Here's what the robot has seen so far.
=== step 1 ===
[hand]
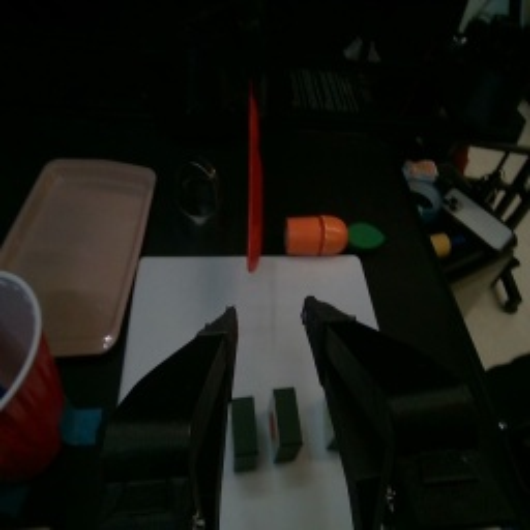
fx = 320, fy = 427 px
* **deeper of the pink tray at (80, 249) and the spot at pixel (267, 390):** the pink tray at (80, 249)
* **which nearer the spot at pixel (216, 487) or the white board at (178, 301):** the spot at pixel (216, 487)
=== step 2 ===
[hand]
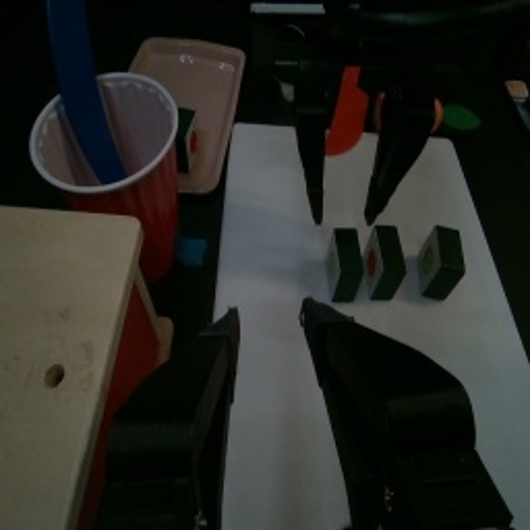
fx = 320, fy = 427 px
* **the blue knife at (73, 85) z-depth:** 218mm
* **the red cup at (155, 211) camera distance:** 229mm
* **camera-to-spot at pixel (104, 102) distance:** 244mm
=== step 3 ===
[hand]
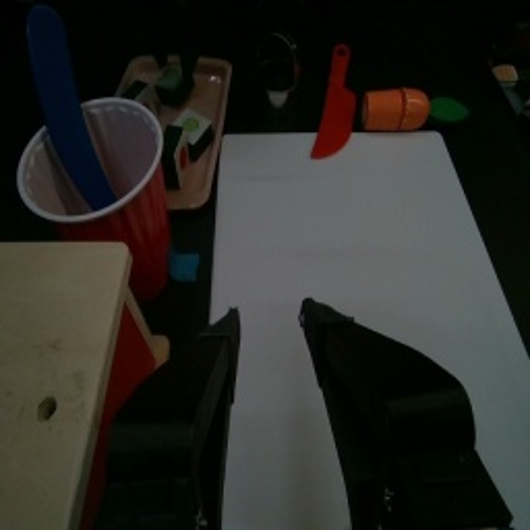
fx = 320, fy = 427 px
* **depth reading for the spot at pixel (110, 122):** 251mm
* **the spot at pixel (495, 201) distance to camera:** 333mm
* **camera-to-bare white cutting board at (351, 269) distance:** 297mm
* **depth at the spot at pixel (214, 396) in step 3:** 92mm
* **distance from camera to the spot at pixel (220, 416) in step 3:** 109mm
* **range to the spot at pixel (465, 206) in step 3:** 330mm
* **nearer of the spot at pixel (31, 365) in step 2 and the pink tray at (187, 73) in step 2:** the spot at pixel (31, 365) in step 2
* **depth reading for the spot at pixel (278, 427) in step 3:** 239mm
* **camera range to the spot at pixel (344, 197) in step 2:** 332mm
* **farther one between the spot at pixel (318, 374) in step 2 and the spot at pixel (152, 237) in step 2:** the spot at pixel (152, 237) in step 2
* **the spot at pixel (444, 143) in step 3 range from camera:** 370mm
